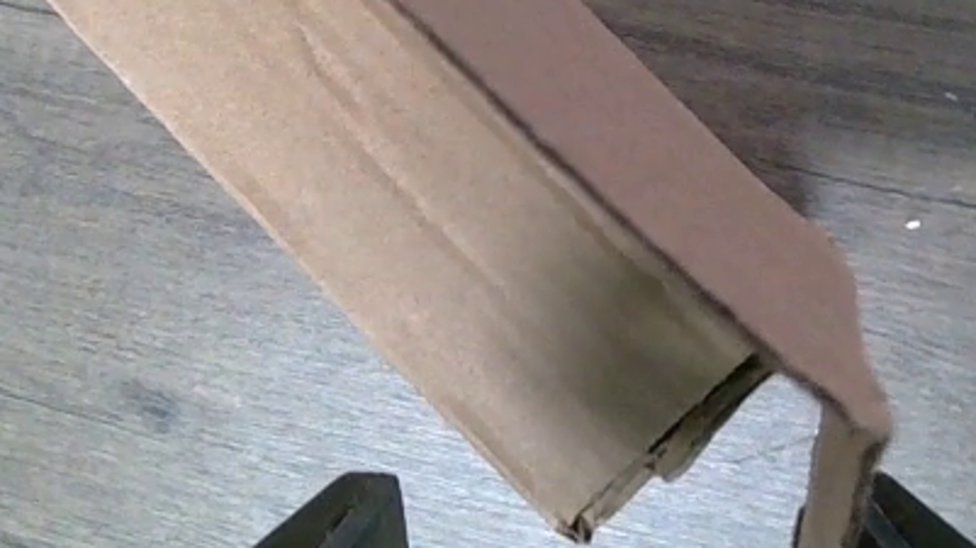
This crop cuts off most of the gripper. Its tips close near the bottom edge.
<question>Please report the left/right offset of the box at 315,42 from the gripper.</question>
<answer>Left: 36mm</answer>
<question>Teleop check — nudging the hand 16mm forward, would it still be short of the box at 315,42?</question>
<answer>Yes</answer>
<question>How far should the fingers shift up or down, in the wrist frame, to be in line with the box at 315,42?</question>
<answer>Up: 39mm</answer>
